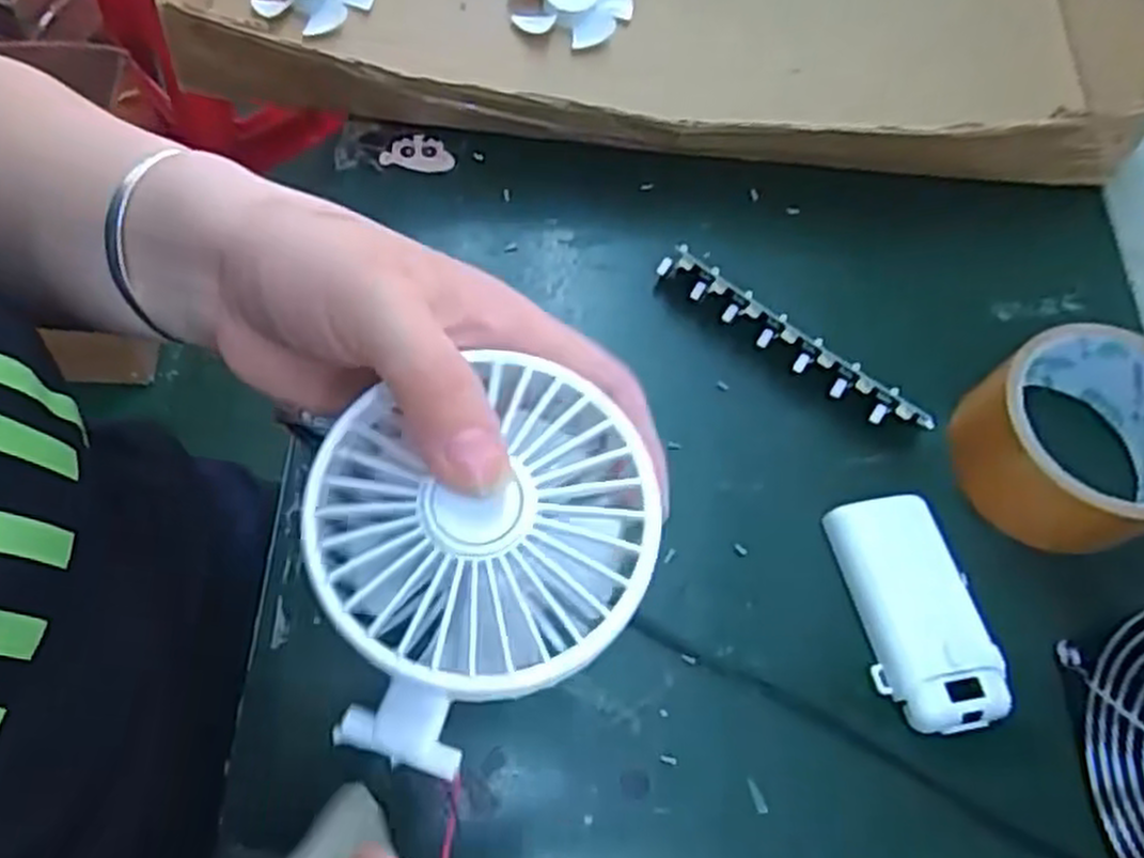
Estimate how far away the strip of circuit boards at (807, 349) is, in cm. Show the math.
Opposite edges: (661, 259), (922, 431)
Real size ≈ 14.7 cm
Size in pixels = √((922 − 661)² + (431 − 259)²) = 313 px
Focal length ≈ 850 px
Depth = focal length × real size / size in pixels = 850 × 14.7 / 313 = 39.9 cm
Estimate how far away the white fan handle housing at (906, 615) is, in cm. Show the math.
Opposite edges: (883, 497), (959, 735)
Real size ≈ 10.3 cm
Size in pixels = √((959 − 883)² + (735 − 497)²) = 250 px
Depth = focal length × real size / size in pixels = 850 × 10.3 / 250 = 35.0 cm
